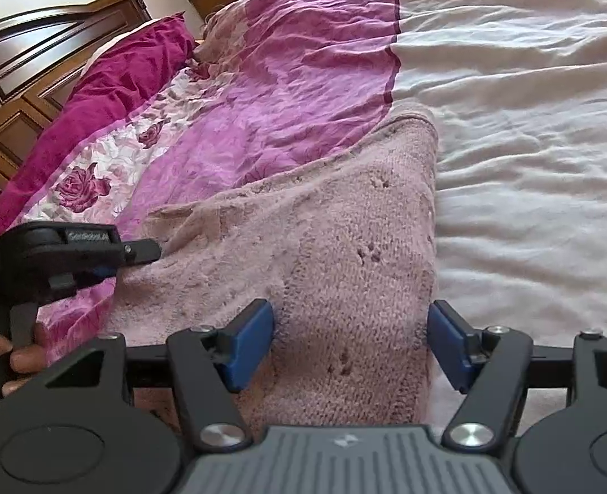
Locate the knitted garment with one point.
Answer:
(326, 224)

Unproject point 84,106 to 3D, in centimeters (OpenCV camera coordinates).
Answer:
(-51.6, -30.9, 84.4)

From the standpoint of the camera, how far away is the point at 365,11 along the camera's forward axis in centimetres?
63.1

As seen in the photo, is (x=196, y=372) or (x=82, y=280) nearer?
(x=196, y=372)

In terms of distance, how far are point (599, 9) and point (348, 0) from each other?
49.6cm

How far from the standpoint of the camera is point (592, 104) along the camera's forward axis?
0.776 feet

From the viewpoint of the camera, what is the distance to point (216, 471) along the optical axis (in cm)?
5.2

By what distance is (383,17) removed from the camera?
59.1 cm

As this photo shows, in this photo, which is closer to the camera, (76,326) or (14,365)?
(14,365)

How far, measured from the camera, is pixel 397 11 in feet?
1.915

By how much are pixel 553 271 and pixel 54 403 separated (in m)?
0.193

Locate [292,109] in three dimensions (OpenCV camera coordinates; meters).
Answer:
(-0.016, -0.175, 0.521)

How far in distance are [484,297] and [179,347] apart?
14.7 cm

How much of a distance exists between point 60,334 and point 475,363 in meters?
0.441

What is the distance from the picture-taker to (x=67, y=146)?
0.754 metres

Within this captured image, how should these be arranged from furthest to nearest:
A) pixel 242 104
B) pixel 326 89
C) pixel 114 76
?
pixel 114 76 → pixel 242 104 → pixel 326 89

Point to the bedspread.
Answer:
[603,94]

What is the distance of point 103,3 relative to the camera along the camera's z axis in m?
1.435

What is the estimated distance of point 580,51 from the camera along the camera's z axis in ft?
0.881
